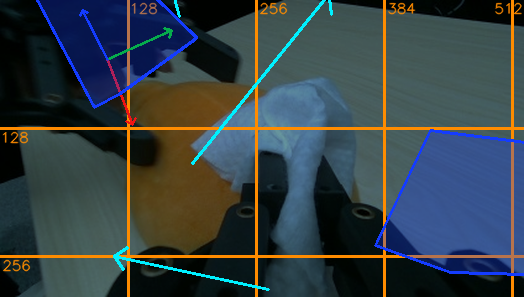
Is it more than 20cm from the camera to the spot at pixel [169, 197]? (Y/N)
N

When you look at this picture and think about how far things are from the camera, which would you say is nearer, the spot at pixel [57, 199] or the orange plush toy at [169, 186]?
the orange plush toy at [169, 186]

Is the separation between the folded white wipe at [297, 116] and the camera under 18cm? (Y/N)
Y

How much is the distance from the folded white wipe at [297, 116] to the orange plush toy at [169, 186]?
around 5.8cm

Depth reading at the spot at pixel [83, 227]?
around 23.1cm

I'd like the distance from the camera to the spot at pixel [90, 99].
around 12.3cm

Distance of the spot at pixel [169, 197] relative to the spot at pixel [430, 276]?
around 8.8cm

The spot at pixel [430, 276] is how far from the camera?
around 4.8cm

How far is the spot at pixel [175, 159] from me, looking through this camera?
around 11.3cm

